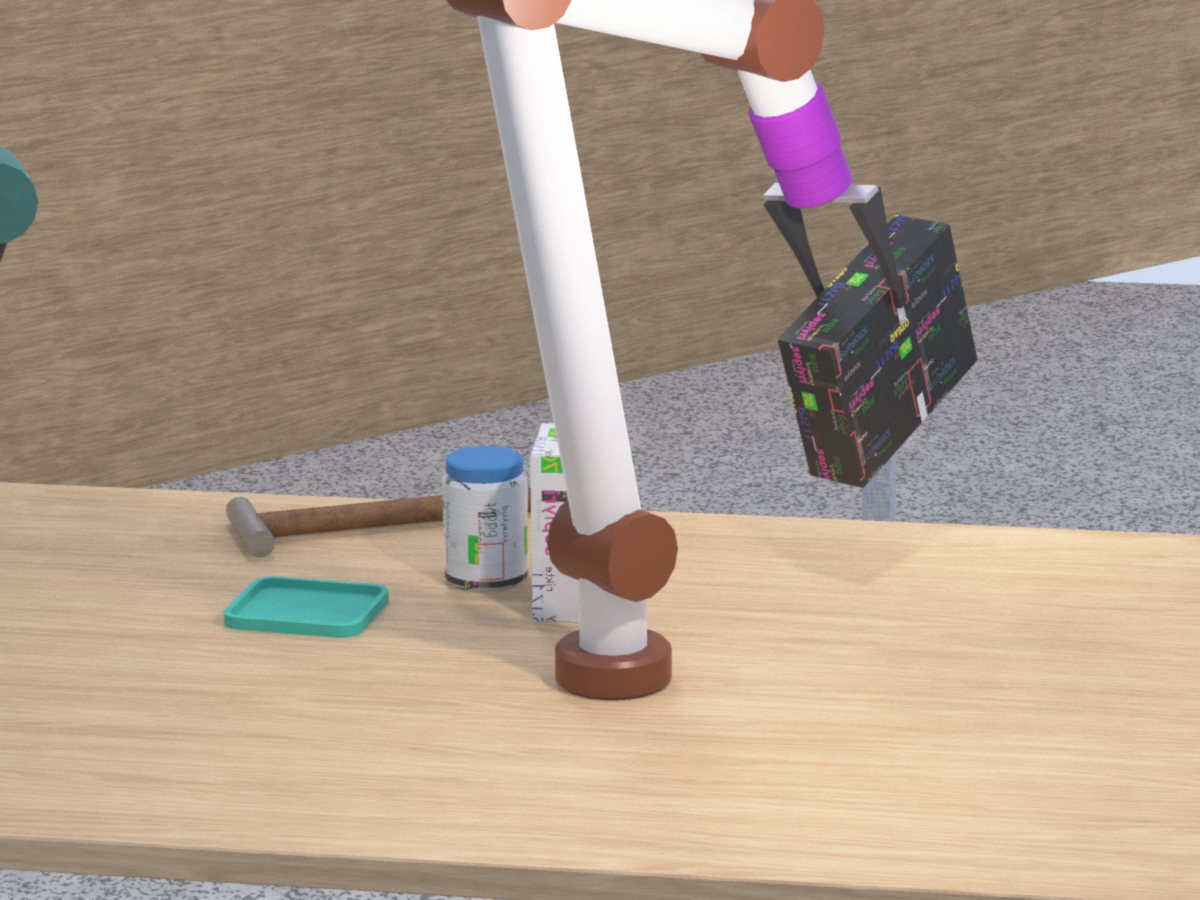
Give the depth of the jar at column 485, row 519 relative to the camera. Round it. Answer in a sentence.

From the lens, the jar at column 485, row 519 is about 372 cm away.

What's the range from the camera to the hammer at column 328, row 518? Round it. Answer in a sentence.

The depth of the hammer at column 328, row 518 is 390 cm.

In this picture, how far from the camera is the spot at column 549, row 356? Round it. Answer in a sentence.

The spot at column 549, row 356 lies at roughly 339 cm from the camera.

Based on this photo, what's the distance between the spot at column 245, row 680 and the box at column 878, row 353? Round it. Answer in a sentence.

Measured in 3D, the distance from the spot at column 245, row 680 to the box at column 878, row 353 is 63 cm.

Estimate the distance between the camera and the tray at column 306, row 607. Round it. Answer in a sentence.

The tray at column 306, row 607 is at a depth of 370 cm.

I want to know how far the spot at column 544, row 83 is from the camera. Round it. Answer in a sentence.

The spot at column 544, row 83 appears at a camera distance of 328 cm.

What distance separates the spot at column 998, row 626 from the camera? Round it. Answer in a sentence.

The camera's distance to the spot at column 998, row 626 comes out to 365 cm.

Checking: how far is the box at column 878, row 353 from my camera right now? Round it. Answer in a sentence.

The scene depth at the box at column 878, row 353 is 358 cm.

